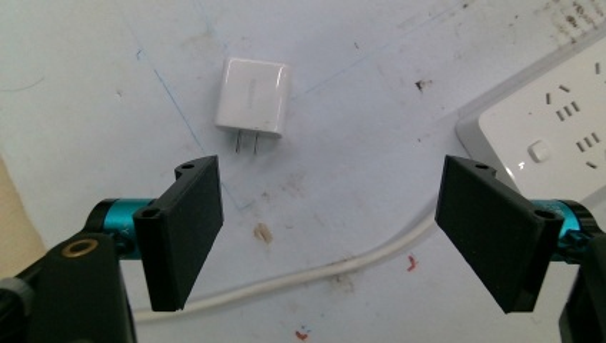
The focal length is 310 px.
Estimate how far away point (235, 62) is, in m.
0.21
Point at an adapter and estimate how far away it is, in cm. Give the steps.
Pixel: (253, 97)
Opposite edges: (220, 101), (283, 111)
Size in the image = √((283 - 220)² + (111 - 101)²) = 64 px
Actual size ≈ 4.3 cm
Distance = focal length × actual size / size in the image = 310 × 4.3 / 64 = 20.8 cm
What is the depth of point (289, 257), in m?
0.23
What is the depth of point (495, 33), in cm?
24.4
